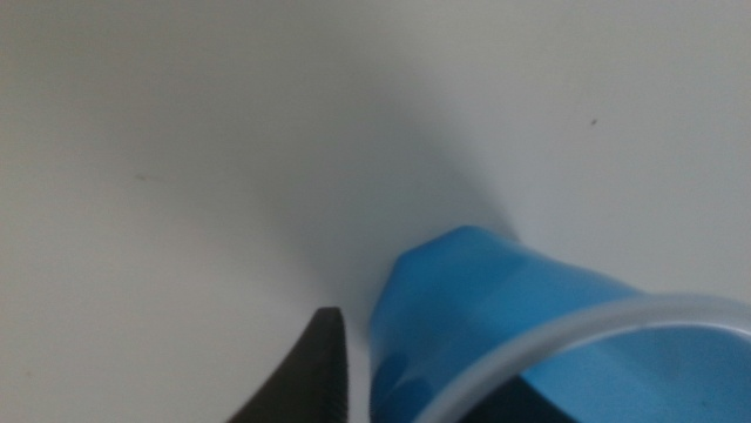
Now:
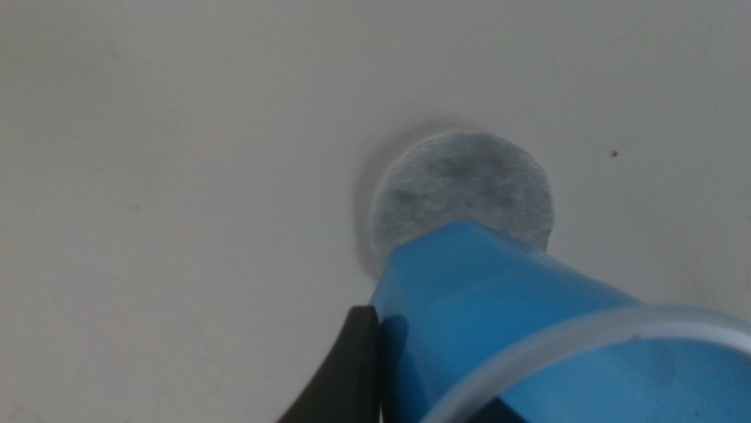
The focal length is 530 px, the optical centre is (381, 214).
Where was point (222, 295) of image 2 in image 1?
out of view
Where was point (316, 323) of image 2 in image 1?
out of view
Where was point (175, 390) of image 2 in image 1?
out of view
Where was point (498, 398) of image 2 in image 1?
on the gripper
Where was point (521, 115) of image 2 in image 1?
out of view
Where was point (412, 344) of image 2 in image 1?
on the gripper
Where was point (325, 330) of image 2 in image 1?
out of view
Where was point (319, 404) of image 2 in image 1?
on the gripper
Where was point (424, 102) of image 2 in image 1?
out of view
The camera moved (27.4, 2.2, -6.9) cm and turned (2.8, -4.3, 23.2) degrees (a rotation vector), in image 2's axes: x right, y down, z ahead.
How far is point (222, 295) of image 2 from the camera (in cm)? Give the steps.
Same point in image 1: out of view, so can't triangulate
Depth by eye ≈ 22.9 cm
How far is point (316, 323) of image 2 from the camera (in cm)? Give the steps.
Same point in image 1: out of view, so can't triangulate
Depth by eye ≈ 23.7 cm
